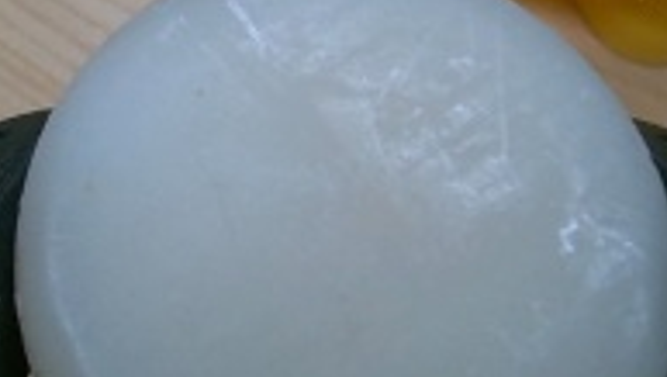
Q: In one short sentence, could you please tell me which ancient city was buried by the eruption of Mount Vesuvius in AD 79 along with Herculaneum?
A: Pompeii was buried by that eruption along with Herculaneum.
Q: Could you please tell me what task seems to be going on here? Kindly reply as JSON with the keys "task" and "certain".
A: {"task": "possibly grasping or inspecting a round whitish object", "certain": false}
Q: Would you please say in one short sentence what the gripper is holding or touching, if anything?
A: It appears to have a large, round, whitish object between its dark jaws, though contact isn't entirely clear.
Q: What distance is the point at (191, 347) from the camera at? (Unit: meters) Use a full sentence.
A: By my estimate, the point at (191, 347) is 0.065 metres from the camera.
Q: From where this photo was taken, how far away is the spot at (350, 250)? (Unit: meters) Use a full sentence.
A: Along the camera's viewing axis, the spot at (350, 250) is 0.067 metres out.
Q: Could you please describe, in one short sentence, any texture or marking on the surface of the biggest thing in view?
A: It has shiny, crinkled-looking highlights and faint streaks, mostly towards the upper right.
